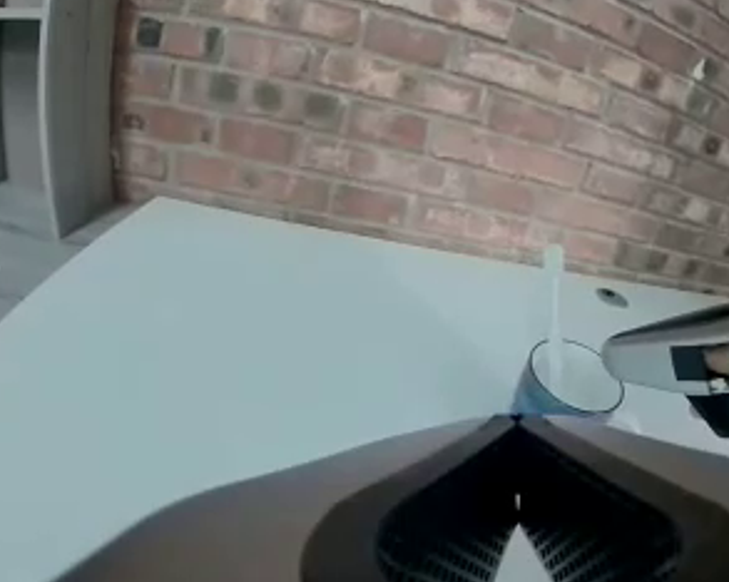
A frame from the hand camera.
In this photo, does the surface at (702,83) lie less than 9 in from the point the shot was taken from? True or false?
false

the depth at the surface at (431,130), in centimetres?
around 47.2 cm

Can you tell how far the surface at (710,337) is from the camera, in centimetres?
around 12.5 cm

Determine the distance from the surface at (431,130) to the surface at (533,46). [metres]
around 0.179 m

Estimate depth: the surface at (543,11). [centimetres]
around 35.9 cm

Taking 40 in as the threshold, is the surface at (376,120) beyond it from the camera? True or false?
false

